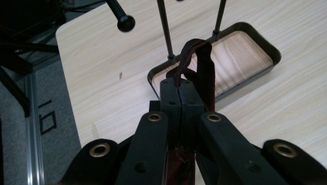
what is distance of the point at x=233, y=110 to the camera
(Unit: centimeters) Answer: About 26.5 centimeters.
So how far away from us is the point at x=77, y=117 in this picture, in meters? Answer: About 0.311 meters.
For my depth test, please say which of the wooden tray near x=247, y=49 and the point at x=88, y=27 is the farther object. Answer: The point at x=88, y=27.
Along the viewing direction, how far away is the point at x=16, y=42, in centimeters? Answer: About 106.7 centimeters.
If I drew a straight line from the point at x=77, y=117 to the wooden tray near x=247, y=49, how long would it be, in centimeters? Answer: About 33.0 centimeters.
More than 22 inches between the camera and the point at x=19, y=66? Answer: Yes.
